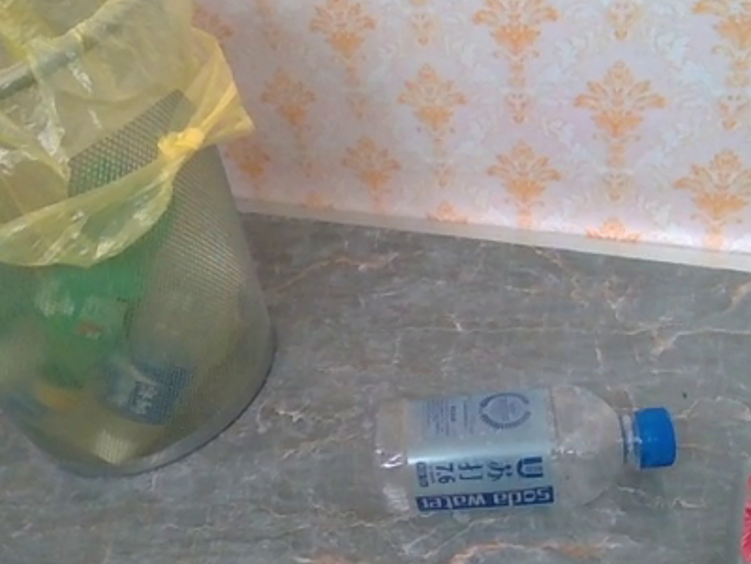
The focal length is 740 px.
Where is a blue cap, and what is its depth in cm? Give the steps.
Pixel: (654, 422)
Edges: (652, 409), (661, 467)
Size in pixels = sqrt((661 - 652)^2 + (467 - 409)^2) = 59 px
Physical size: about 3.1 cm
Depth = focal length * physical size / size in pixels = 740 * 3.1 / 59 = 38.9 cm
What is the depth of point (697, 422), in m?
0.433
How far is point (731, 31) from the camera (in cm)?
44.6
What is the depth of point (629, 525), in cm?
40.0
